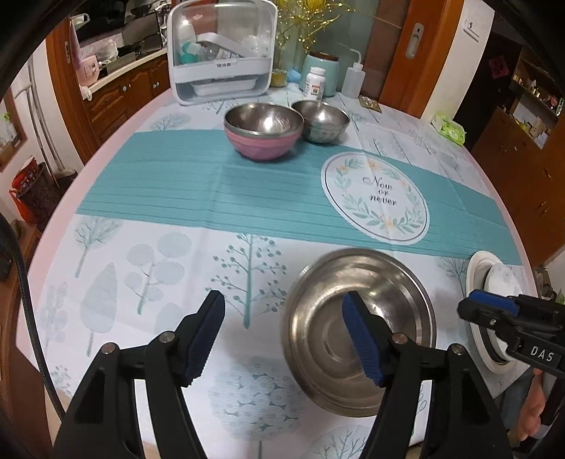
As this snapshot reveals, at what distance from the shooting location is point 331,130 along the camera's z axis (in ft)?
1.075

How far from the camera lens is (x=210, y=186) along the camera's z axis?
0.940 ft

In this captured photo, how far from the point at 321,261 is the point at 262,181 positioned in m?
0.168

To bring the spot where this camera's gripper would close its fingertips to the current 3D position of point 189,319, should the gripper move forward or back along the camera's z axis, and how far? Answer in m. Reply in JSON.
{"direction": "back", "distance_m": 0.045}

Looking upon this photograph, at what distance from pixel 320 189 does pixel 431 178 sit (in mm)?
292

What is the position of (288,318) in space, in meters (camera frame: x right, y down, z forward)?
(0.006, 0.059, 0.154)

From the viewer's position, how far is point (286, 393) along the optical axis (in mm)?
163

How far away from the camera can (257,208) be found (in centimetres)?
27.3

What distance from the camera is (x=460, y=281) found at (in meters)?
0.249

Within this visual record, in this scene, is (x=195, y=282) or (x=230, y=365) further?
(x=195, y=282)

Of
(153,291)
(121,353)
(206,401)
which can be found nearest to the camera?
(121,353)

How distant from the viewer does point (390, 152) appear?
1.333ft

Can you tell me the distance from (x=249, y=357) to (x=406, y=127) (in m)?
0.708

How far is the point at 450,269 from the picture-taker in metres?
0.260

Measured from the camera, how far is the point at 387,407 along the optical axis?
43 mm

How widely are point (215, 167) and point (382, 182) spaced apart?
0.278 m

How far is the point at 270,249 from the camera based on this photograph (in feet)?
0.799

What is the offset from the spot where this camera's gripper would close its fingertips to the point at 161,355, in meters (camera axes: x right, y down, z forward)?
(-0.043, 0.007, -0.069)

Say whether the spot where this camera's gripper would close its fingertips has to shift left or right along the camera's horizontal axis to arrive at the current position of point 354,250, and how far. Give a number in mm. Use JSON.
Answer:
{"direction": "right", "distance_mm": 68}

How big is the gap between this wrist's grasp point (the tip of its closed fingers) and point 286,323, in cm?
3.5

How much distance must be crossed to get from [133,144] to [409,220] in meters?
0.526

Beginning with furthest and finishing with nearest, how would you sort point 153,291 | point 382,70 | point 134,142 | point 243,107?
point 382,70
point 134,142
point 243,107
point 153,291

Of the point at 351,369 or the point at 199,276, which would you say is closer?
the point at 351,369

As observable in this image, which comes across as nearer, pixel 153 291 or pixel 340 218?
pixel 153 291

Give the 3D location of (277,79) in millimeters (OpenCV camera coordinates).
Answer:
(-10, -477, 518)

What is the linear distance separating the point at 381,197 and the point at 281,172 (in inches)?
6.44

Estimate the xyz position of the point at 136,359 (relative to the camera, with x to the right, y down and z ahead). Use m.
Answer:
(-0.057, 0.048, 0.062)
